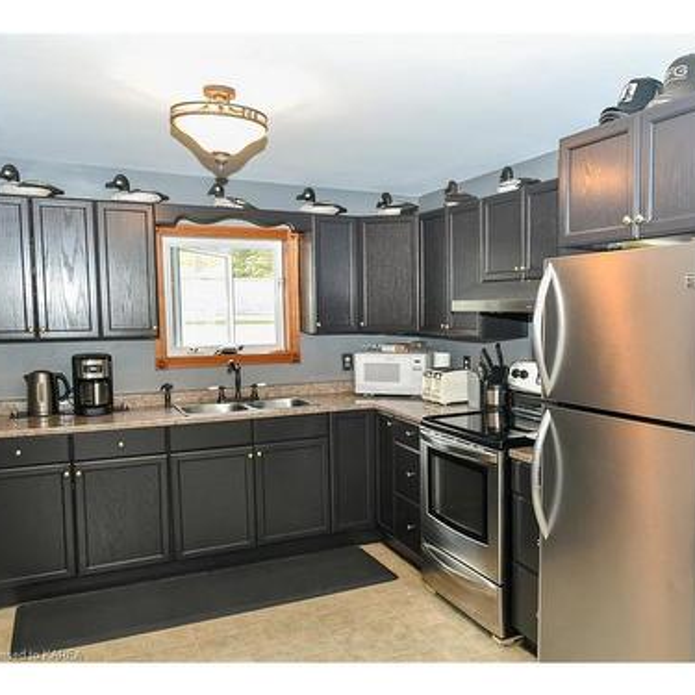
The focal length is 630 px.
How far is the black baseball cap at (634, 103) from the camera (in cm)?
217.4
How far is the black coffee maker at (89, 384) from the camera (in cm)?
369.9
